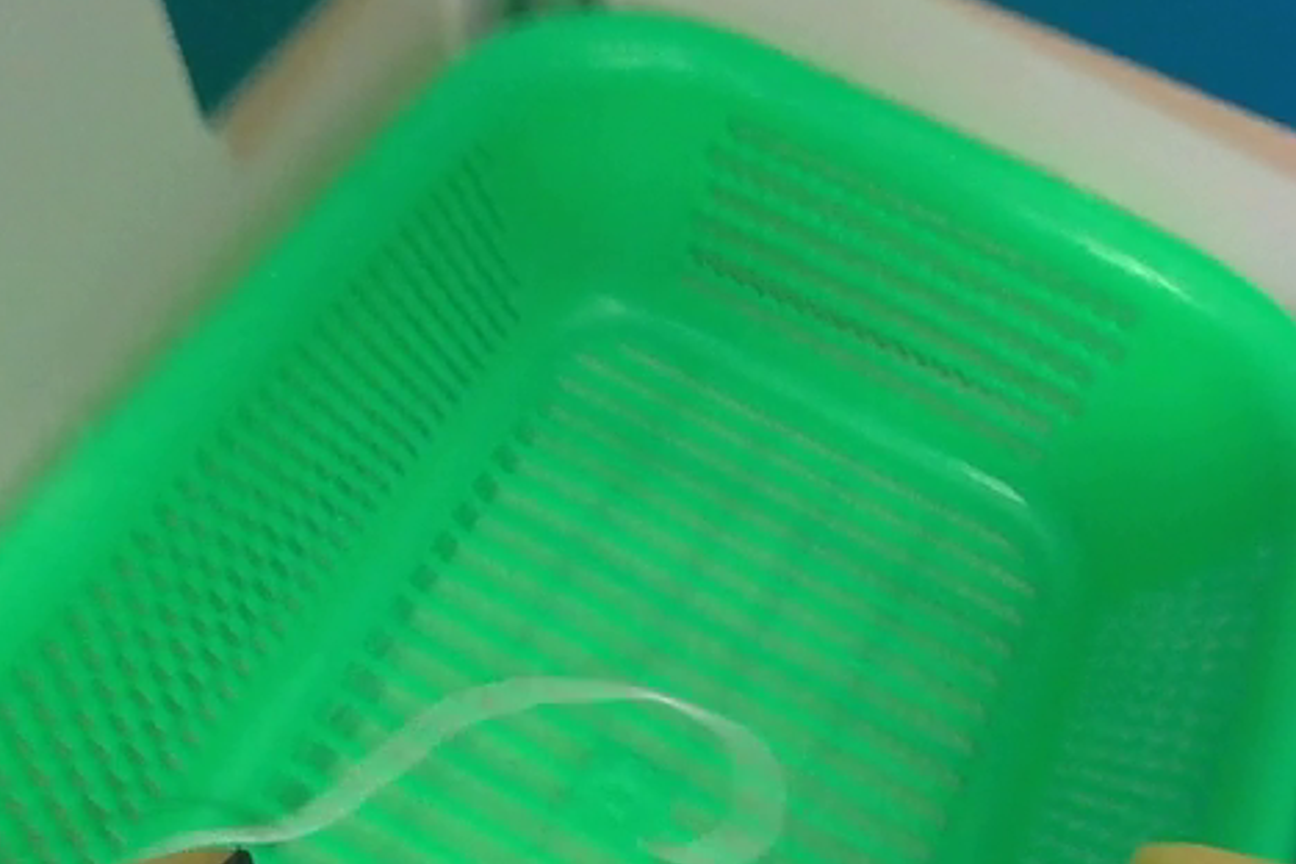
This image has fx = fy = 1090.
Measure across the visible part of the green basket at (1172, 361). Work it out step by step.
Physical span ≈ 25.8 cm
Edge pixels: (84, 440), (1289, 855)
Span in the image = √((1289 - 84)² + (855 - 440)²) = 1274 px
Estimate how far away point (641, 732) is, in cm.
30.8
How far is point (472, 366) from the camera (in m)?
0.34
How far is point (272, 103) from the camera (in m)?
0.25
